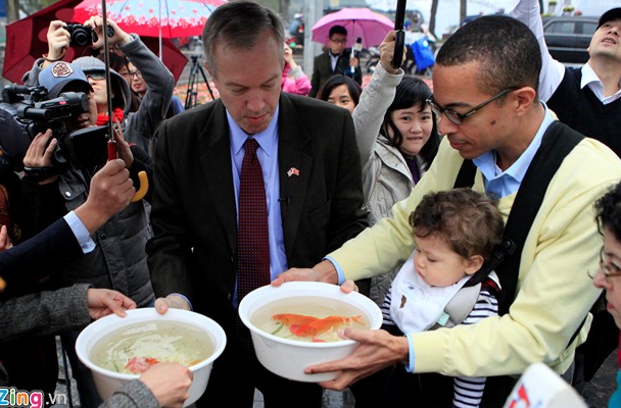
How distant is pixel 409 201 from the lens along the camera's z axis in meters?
2.10

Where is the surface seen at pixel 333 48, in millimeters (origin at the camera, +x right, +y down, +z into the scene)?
(359, -2432, 7891)

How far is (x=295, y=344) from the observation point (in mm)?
1442

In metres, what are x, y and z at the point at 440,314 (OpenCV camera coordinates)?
(0.45, 0.38, 1.74)

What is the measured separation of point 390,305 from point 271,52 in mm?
1081

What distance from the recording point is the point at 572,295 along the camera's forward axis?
1477mm

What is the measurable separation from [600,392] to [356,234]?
2389 mm

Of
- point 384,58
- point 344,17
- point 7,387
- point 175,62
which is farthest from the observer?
point 344,17

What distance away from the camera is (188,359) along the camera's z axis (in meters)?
1.59

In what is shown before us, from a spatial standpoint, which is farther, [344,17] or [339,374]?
[344,17]

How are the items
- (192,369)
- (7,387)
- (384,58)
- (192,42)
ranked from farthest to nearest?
(192,42) > (384,58) > (7,387) > (192,369)

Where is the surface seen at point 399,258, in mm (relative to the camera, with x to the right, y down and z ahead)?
(372, 228, 2112)

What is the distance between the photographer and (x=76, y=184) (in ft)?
7.89

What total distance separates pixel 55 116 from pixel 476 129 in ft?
5.52

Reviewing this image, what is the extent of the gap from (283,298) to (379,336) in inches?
16.5

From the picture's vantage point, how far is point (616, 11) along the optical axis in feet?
11.1

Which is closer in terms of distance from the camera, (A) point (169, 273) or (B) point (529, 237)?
(B) point (529, 237)

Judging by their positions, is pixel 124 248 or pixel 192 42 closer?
pixel 124 248

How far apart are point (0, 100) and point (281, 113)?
4.88ft

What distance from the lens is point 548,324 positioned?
1.48 meters

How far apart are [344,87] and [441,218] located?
7.86 ft

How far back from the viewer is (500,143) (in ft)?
5.56

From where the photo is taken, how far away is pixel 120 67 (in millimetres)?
4228
